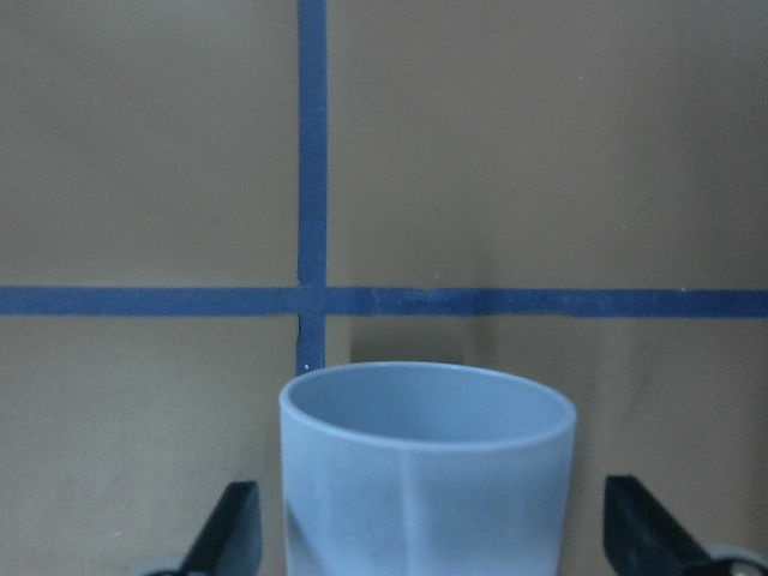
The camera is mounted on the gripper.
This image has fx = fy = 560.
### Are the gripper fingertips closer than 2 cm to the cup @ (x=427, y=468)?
No.

